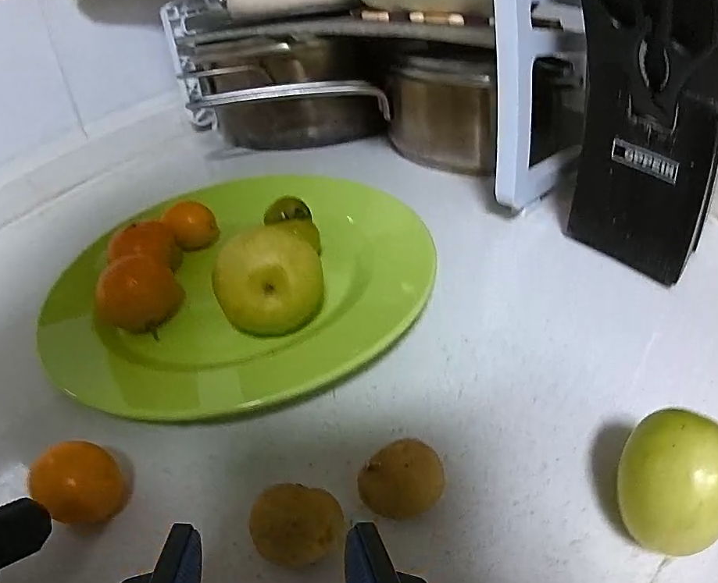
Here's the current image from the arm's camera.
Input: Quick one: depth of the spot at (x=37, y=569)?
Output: Somewhere near 12.9 centimeters.
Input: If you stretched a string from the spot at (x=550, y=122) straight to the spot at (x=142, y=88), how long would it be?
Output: Around 43.1 centimeters.
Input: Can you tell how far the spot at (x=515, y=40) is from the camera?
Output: Its depth is about 23.7 centimeters.
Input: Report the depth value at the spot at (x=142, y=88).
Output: About 49.4 centimeters from the camera.
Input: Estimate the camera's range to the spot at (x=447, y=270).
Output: Maybe 27.2 centimeters.
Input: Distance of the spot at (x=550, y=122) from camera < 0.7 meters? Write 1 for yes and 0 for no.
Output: 1
